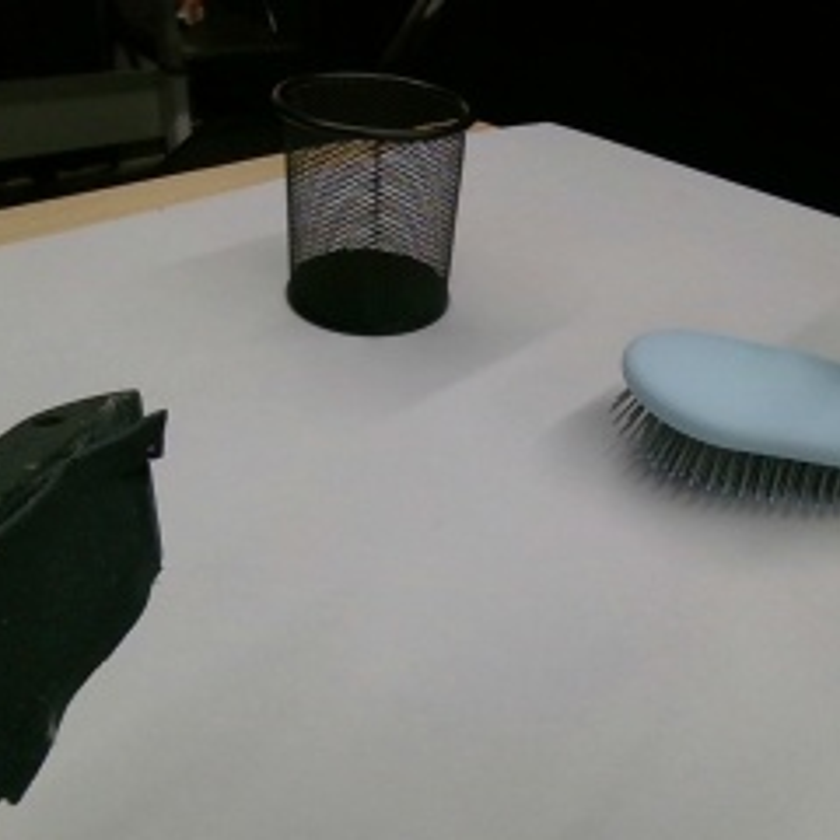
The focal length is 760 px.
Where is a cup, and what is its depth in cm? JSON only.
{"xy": [372, 197], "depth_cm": 32.2}
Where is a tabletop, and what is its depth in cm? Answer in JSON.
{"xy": [463, 579], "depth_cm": 24.9}
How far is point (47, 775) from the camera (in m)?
0.183
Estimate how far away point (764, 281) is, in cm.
47.1
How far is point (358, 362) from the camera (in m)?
0.346
